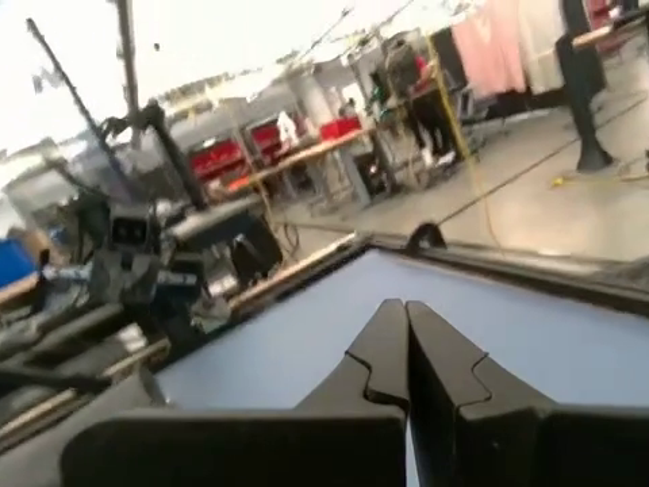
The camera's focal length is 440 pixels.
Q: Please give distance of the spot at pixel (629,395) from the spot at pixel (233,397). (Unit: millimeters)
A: ~421 mm
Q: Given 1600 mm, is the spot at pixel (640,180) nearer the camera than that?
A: no
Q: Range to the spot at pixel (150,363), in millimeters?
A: ~724 mm
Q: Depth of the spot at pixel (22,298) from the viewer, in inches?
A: ~63.4 in
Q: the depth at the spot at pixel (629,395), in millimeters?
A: ~280 mm
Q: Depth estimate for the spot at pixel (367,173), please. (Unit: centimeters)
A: ~416.4 cm
